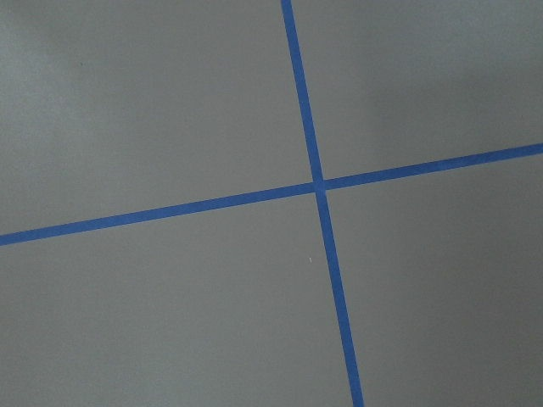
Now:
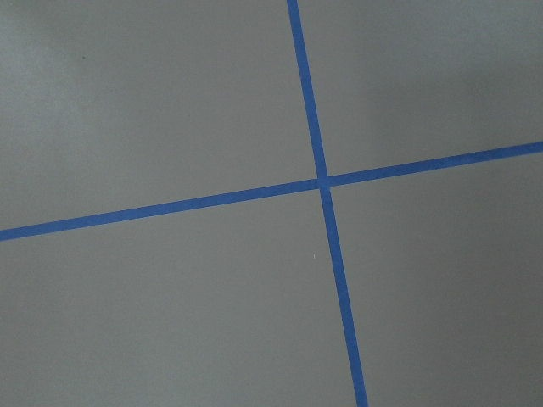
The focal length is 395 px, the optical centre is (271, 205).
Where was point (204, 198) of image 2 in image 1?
[201, 202]
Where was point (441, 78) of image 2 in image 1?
[435, 82]
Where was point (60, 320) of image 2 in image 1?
[59, 324]
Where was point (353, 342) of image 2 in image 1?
[349, 345]
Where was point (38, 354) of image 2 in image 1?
[37, 357]
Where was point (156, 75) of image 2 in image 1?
[153, 80]
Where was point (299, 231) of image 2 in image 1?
[296, 235]
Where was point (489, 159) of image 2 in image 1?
[483, 162]
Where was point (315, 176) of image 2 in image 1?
[310, 180]
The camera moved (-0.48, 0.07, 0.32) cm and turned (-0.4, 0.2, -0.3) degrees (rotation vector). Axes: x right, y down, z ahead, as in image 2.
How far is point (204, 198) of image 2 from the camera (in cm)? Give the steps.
In image 1: (201, 202)
Lens distortion: small
With the camera's turn undone = (201, 202) rotated by (0.4, -0.2, 0.3) degrees = (200, 199)
Parallax in x = 200 - 204 = -4 px, too small to triangulate
Estimated depth ~ 37.4 cm
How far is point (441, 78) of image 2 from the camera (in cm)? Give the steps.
In image 1: (435, 82)
Lens distortion: small
With the camera's turn undone = (435, 82) rotated by (0.4, -0.2, 0.3) degrees = (434, 80)
Parallax in x = 434 - 441 = -7 px, too small to triangulate
Estimated depth ~ 37.7 cm
